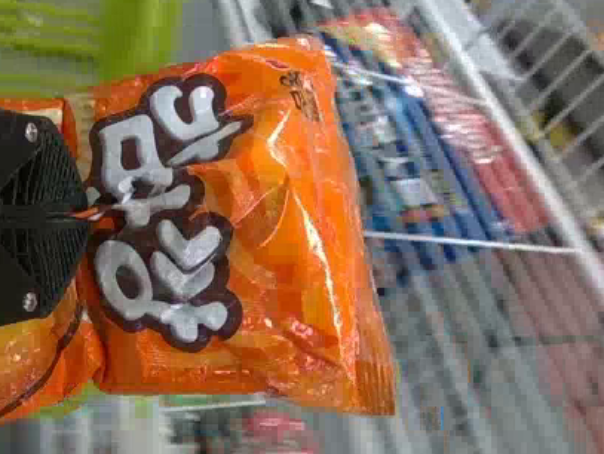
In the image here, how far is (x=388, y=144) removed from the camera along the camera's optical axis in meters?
0.50

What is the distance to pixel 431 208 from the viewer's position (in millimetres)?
472

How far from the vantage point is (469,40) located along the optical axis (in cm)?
189.0

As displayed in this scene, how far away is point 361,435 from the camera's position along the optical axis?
254mm

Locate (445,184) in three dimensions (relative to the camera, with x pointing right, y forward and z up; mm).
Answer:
(118, 484, 35)

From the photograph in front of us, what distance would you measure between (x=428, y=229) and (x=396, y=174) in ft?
0.18

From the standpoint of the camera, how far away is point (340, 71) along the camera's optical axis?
526mm

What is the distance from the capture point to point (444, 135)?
50.4 cm

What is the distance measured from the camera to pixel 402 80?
0.52 meters

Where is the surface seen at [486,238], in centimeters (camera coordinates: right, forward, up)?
(14.4, 46.2, -0.9)

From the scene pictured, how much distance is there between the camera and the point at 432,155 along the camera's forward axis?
495 mm

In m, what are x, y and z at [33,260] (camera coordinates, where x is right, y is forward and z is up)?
(-0.067, 0.144, -0.008)

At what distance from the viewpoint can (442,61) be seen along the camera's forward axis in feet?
1.82
